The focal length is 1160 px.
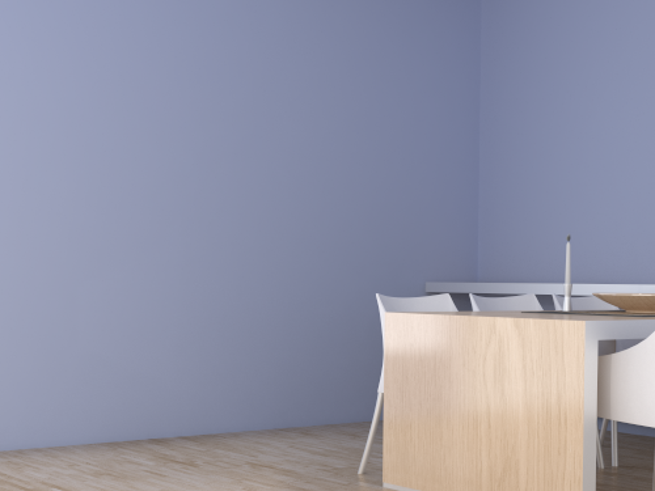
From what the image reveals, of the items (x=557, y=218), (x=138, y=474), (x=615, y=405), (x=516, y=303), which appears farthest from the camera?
(x=557, y=218)

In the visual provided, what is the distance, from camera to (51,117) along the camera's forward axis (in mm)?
5699

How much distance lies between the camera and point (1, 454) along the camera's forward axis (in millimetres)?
5367

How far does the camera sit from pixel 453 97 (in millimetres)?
7475

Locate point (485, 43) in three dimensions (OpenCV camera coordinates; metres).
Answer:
(1.00, -1.28, 7.60)

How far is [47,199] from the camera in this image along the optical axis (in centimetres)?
568

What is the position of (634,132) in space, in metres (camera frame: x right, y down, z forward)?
(1.71, -0.62, 6.71)

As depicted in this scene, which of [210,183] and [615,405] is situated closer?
[615,405]

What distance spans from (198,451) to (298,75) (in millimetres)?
2287

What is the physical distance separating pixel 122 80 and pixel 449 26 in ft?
7.92

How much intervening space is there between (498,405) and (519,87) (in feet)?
11.5

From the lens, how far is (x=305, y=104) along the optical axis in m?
6.72

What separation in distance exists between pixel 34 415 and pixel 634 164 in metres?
3.58

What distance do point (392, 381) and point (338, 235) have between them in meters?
2.22

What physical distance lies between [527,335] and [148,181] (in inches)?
101

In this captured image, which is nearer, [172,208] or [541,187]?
[172,208]

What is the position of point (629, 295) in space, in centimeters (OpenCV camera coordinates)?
(123, 21, 487)

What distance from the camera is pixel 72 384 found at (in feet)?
18.8

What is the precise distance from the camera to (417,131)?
7.27 metres

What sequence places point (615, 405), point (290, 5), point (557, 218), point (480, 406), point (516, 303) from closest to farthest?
point (615, 405) < point (480, 406) < point (516, 303) < point (290, 5) < point (557, 218)

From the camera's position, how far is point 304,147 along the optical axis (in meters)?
6.71

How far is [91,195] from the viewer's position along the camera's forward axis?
5.83 metres

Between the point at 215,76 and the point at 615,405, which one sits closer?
the point at 615,405
